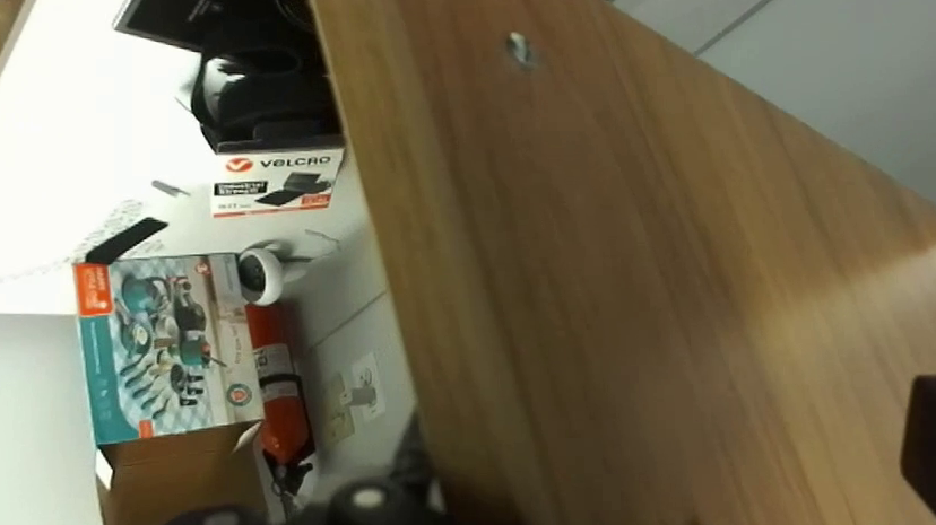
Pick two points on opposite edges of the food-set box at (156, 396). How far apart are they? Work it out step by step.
Physical size ≈ 23.3 cm
Edges: (90, 404), (260, 384)
Size in pixels = sqrt((260 - 90)^2 + (404 - 384)^2) = 171 px
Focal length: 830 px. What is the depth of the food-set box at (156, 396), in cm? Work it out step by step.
Distance from the camera = focal length * physical size / size in pixels = 830 * 23.3 / 171 = 113.1 cm
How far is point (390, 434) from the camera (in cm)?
130.9
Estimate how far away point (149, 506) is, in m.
1.26
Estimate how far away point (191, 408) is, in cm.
119.2
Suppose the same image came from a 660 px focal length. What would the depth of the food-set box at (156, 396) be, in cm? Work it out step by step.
Distance from the camera = focal length * physical size / size in pixels = 660 * 23.3 / 171 = 89.9 cm
